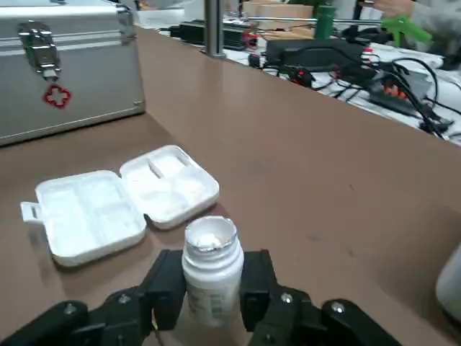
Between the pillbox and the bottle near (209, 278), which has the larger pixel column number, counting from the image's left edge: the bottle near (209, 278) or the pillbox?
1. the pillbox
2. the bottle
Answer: 2
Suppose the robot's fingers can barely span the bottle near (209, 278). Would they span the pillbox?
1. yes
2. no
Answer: 2
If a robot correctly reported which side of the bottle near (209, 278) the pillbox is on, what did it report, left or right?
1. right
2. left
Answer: 2
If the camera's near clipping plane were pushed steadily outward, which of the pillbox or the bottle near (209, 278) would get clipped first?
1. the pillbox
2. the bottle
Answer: 2
